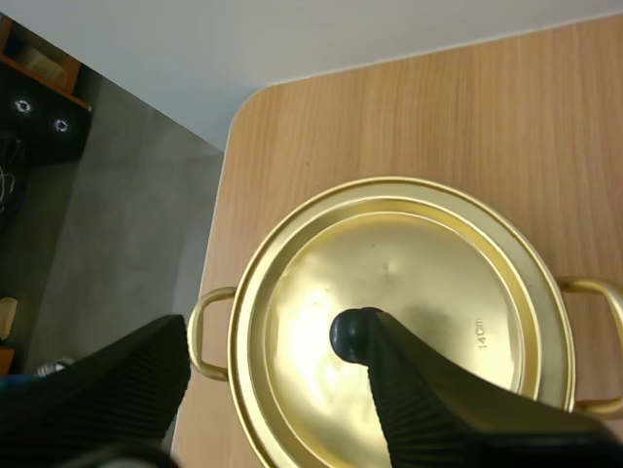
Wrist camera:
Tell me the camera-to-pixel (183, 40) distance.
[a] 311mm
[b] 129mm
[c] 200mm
a
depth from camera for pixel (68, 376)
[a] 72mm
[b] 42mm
a
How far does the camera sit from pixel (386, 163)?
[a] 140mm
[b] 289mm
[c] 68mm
b
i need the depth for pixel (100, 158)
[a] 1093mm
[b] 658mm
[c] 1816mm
c
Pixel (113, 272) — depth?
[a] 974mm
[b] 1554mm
b
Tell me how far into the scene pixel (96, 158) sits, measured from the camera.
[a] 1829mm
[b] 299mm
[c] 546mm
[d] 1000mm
a
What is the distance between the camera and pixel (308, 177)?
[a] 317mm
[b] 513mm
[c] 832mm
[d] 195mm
a
